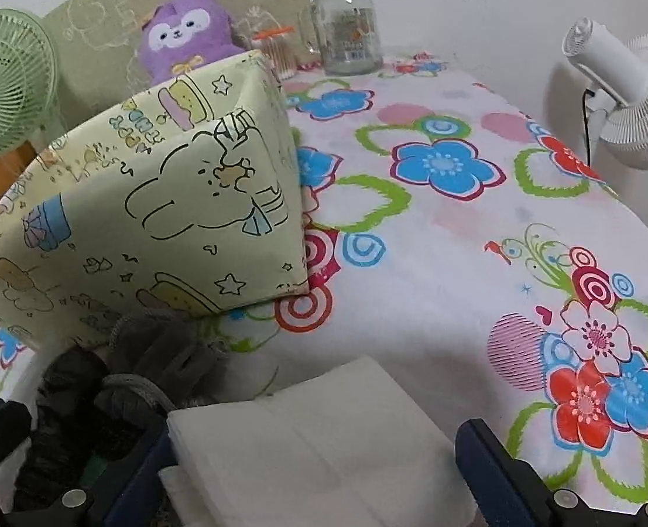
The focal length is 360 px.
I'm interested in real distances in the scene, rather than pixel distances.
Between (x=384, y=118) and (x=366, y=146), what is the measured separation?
5.6 cm

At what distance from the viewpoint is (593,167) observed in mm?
526

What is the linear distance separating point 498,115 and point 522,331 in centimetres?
24.1

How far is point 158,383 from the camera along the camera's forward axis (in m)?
0.12

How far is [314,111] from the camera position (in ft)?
1.17

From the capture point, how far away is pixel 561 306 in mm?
147

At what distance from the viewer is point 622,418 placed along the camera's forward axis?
10.3 centimetres

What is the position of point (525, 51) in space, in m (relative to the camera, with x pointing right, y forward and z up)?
(0.376, 0.524, 0.425)

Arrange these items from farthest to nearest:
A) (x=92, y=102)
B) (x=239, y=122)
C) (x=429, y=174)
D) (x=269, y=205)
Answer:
(x=92, y=102) → (x=429, y=174) → (x=269, y=205) → (x=239, y=122)

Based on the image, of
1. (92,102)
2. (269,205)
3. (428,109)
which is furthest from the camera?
(92,102)

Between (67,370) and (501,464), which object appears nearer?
(501,464)

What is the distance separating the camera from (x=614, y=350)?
0.12 metres

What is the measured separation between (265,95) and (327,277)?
0.10 m

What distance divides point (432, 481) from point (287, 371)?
0.08 meters

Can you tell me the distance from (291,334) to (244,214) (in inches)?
2.47

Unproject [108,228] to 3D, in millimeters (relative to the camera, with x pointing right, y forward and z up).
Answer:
(-87, 128, 17)

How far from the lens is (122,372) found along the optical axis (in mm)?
130

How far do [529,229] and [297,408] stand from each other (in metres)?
0.17

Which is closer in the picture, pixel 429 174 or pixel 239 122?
pixel 239 122

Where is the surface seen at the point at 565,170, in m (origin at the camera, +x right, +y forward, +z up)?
(0.180, 0.222, 0.078)

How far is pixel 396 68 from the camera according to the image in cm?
43.0

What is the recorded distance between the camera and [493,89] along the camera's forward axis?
1.916 feet

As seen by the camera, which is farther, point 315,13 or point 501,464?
point 315,13
